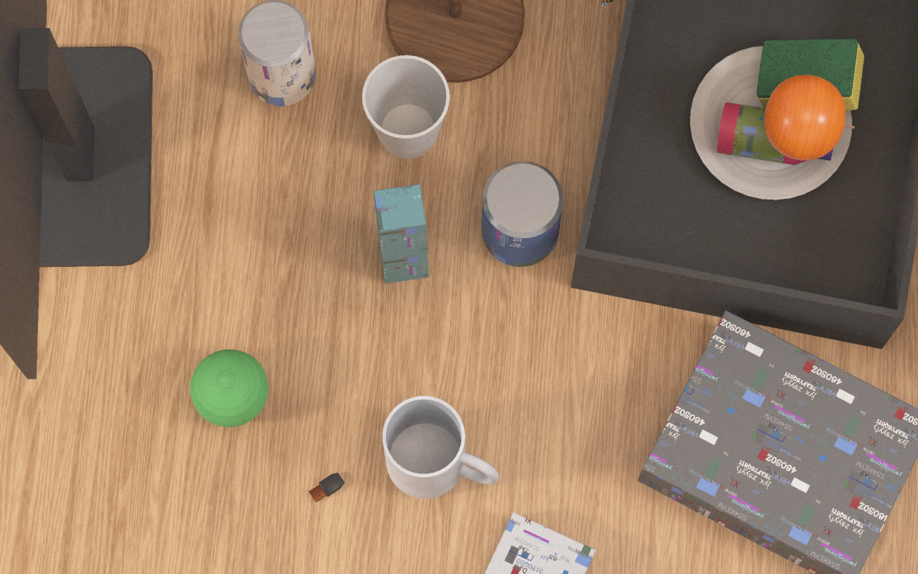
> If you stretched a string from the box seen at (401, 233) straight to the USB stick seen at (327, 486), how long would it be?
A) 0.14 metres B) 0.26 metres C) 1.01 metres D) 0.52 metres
B
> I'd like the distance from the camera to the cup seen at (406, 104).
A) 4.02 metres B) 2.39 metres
B
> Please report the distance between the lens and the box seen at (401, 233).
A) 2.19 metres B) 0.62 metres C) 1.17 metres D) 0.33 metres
A
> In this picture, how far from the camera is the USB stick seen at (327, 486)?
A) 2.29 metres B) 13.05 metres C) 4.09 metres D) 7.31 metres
A
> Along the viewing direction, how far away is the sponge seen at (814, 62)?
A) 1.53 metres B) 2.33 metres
B
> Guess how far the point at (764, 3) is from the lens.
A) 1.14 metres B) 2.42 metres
B
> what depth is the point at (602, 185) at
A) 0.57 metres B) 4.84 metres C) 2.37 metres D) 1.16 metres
C
